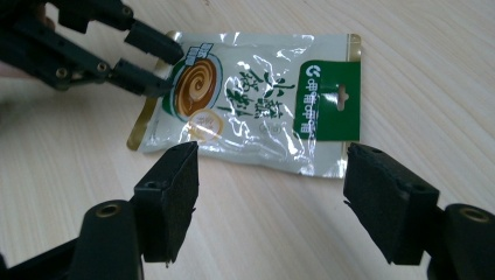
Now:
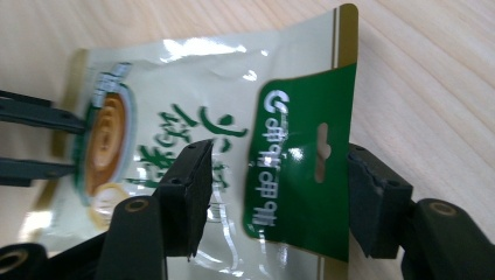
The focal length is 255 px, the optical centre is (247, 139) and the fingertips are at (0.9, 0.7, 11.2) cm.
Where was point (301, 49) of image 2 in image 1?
[327, 48]
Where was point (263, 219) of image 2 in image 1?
[306, 129]
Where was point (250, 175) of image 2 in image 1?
[298, 107]
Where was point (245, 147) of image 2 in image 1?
[294, 93]
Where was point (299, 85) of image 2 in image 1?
[327, 65]
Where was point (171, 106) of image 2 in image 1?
[246, 69]
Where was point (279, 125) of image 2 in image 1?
[316, 82]
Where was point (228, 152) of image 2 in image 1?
[282, 96]
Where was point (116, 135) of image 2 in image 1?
[207, 82]
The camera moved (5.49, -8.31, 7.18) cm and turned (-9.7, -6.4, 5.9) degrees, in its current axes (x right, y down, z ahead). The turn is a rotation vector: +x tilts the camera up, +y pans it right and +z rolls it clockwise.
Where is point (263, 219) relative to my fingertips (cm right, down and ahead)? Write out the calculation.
Match in image 1: (306, 129)
Lens distortion: small
With the camera's turn undone = (306, 129) rotated by (9.7, 6.4, -5.9) degrees = (335, 76)
Parallax in y = 76 − 219 = -143 px
Pixels from centre = 76 − 139 = -63 px
Depth = (focal length × move down − pixels from centre × move ahead) ÷ parallax = (255 × (-8.31) − (-63) × 7.18) ÷ (-143) = (-2119.05 − (-452.34)) ÷ (-143) = -1666.71 ÷ (-143) = 11.7 cm
Right of the camera = (x − centre x) × depth ÷ focal length = (263 − 247) × 11.7 ÷ 255 = 0.7 cm
Down from the camera = (y − centre y) × depth ÷ focal length = (219 − 139) × 11.7 ÷ 255 = 3.7 cm
From the fingertips = (right, down, depth) − fingertips = (0.7, 3.7, 11.7) − (0.9, 0.7, 11.2) = (-0.2, 3.0, 0.5) cm
Would the fingertips close on that exact spot? no
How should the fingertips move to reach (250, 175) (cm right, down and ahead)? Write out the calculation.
Match in image 1: (298, 107)
Lens distortion: small
With the camera's turn undone = (298, 107) rotated by (9.7, 6.4, -5.9) degrees = (325, 53)
Parallax in y = 53 − 175 = -122 px
Pixels from centre = 53 − 139 = -86 px
Depth = (focal length × move down − pixels from centre × move ahead) ÷ parallax = (255 × (-8.31) − (-86) × 7.18) ÷ (-122) = (-2119.05 − (-617.48)) ÷ (-122) = -1501.57 ÷ (-122) = 12.3 cm
Right of the camera = (x − centre x) × depth ÷ focal length = (250 − 247) × 12.3 ÷ 255 = 0.1 cm
Down from the camera = (y − centre y) × depth ÷ focal length = (175 − 139) × 12.3 ÷ 255 = 1.7 cm
From the fingertips = (right, down, depth) − fingertips = (0.1, 1.7, 12.3) − (0.9, 0.7, 11.2) = (-0.8, 1.0, 1.1) cm
Would the fingertips close on that exact spot? maybe
